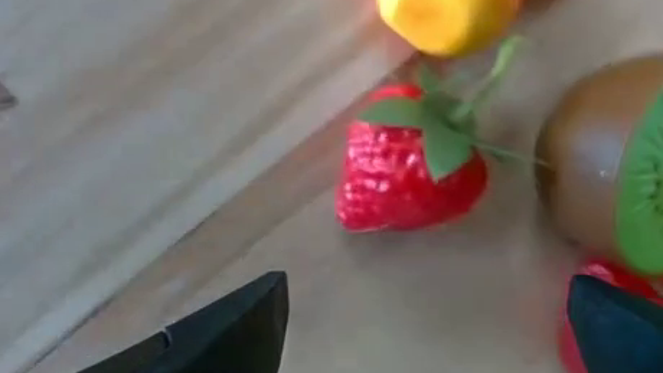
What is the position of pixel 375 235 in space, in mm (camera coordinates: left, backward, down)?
(-11, -117, 12)

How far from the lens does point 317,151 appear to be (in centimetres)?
11.4

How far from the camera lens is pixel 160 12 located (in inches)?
4.31

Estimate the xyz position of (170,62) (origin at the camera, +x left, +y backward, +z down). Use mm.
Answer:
(35, -110, -27)

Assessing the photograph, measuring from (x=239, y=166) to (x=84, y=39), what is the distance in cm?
4.2

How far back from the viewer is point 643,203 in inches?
3.32

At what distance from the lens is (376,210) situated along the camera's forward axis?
9.8 cm

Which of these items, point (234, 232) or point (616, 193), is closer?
point (616, 193)

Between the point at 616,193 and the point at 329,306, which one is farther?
the point at 329,306

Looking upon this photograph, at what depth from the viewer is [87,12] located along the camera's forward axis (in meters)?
0.11

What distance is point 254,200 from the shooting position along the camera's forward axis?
0.374 ft

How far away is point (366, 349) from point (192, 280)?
0.05m

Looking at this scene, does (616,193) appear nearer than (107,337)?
Yes

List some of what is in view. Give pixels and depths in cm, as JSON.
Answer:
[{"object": "halved kiwi", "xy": [656, 154], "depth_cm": 8.3}, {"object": "bench", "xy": [94, 140], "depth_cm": 11.0}, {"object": "strawberry", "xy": [402, 176], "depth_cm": 9.0}]

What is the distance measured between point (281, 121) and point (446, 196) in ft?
0.14

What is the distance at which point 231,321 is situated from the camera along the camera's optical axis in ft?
0.26

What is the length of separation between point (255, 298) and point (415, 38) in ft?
0.20

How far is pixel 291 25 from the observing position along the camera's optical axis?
0.11 meters
